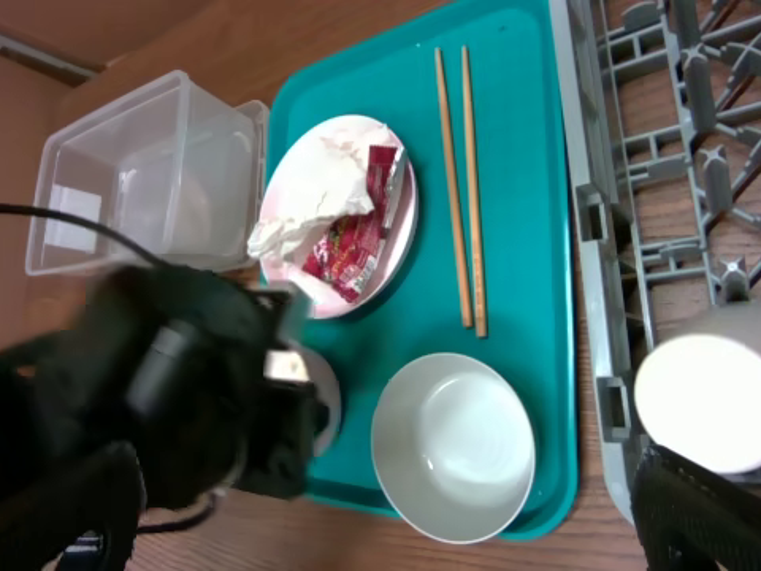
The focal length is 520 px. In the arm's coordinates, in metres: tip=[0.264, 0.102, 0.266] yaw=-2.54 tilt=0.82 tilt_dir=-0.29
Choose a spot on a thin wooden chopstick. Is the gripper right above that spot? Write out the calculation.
Thin wooden chopstick: at (441, 76)
Spot straight below the gripper: (596, 415)
Gap right in the picture ~ -0.128 m
Gap up in the picture ~ 0.266 m
Picture right, in the arm's axes = (cos(yaw), sin(yaw)) = (cos(-2.54), sin(-2.54)) = (-0.824, -0.566)
Picture up, in the arm's axes = (-sin(yaw), cos(yaw)) = (0.566, -0.824)
Move = gap right * picture right + gap up * picture up = -0.128 * (-0.824, -0.566) + 0.266 * (0.566, -0.824) = (0.256, -0.147) m
New position = tip + move = (0.264, 0.102) + (0.256, -0.147) = (0.520, -0.045) m
Distance to move = sqrt(0.256**2 + (-0.147)**2) = 0.295 m
Lined up (within 0.02 m)? 0.295 >= 0.02, so no
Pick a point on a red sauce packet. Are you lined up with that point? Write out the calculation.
Red sauce packet: at (343, 260)
Spot straight below the gripper: (596, 415)
Gap right in the picture ~ -0.217 m
Gap up in the picture ~ 0.115 m
Picture right, in the arm's axes = (cos(yaw), sin(yaw)) = (cos(-2.54), sin(-2.54)) = (-0.824, -0.566)
Picture up, in the arm's axes = (-sin(yaw), cos(yaw)) = (0.566, -0.824)
Move = gap right * picture right + gap up * picture up = -0.217 * (-0.824, -0.566) + 0.115 * (0.566, -0.824) = (0.244, 0.028) m
New position = tip + move = (0.264, 0.102) + (0.244, 0.028) = (0.508, 0.130) m
Distance to move = sqrt(0.244**2 + 0.028**2) = 0.246 m
Lined up (within 0.02 m)? 0.246 >= 0.02, so no
